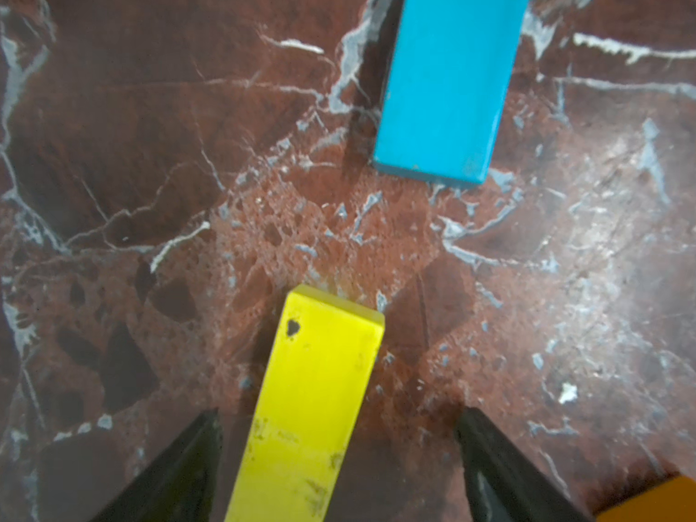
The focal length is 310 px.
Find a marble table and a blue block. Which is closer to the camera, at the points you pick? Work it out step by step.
Marble table: at (92, 214), depth ≈ 10.9 cm
Blue block: at (450, 71), depth ≈ 7.6 cm
Compare the depths: 7.6 < 10.9
Closer to the camera: blue block
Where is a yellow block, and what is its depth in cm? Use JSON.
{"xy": [306, 404], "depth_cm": 9.0}
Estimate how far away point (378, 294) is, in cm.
9.8
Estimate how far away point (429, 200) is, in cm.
9.3
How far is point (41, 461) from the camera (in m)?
0.121
